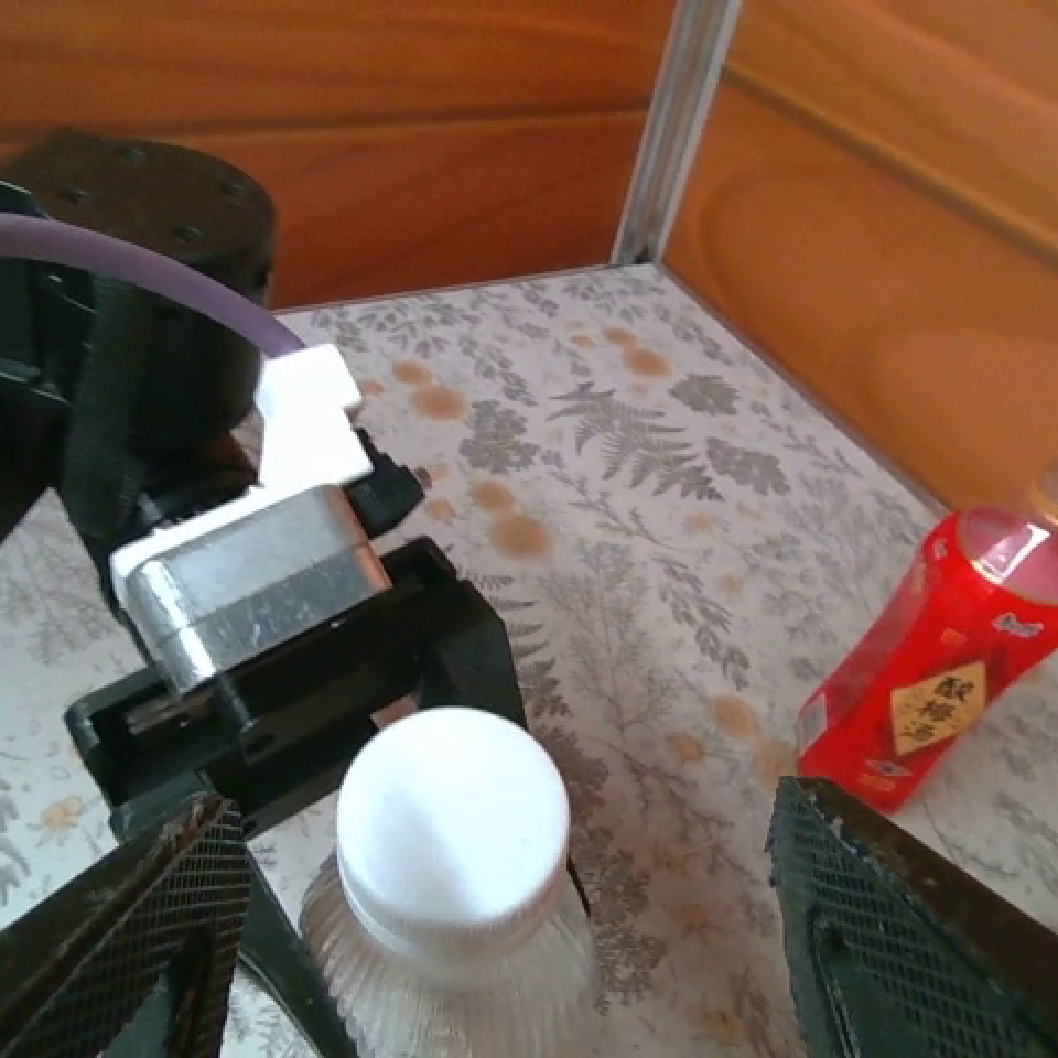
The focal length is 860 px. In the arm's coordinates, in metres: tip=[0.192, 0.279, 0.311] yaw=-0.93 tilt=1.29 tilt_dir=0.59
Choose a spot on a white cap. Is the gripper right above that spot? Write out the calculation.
White cap: pixel (452, 803)
Going straight down, the gripper lands at: (432, 1051)
Offset right in the picture ≈ -0.002 m
Offset up in the picture ≈ 0.024 m
Picture right, in the arm's axes = (cos(yaw), sin(yaw)) = (cos(-0.93), sin(-0.93)) = (0.598, -0.802)
Picture up, in the arm's axes = (-sin(yaw), cos(yaw)) = (0.802, 0.598)
Move = offset right · picture right + offset up · picture up = -0.002 · (0.598, -0.802) + 0.024 · (0.802, 0.598) = (0.018, 0.016) m
Goal = tip + move = (0.192, 0.279) + (0.018, 0.016) = (0.210, 0.295) m
Length of the move = √(0.018² + 0.016²) = 0.024 m
Lined up (within 0.02 m)? 0.024 ≥ 0.02, so no
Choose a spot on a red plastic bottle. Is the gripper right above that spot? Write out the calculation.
Red plastic bottle: pixel (990, 596)
Going straight down, the gripper lands at: (432, 1051)
Offset right in the picture ≈ 0.222 m
Offset up in the picture ≈ 0.184 m
Picture right, in the arm's axes = (cos(yaw), sin(yaw)) = (cos(-0.93), sin(-0.93)) = (0.598, -0.802)
Picture up, in the arm's axes = (-sin(yaw), cos(yaw)) = (0.802, 0.598)
Move = offset right · picture right + offset up · picture up = 0.222 · (0.598, -0.802) + 0.184 · (0.802, 0.598) = (0.280, -0.068) m
Goal = tip + move = (0.192, 0.279) + (0.280, -0.068) = (0.472, 0.211) m
Length of the move = √(0.280² + (-0.068)²) = 0.288 m
Lined up (within 0.02 m)? 0.288 ≥ 0.02, so no
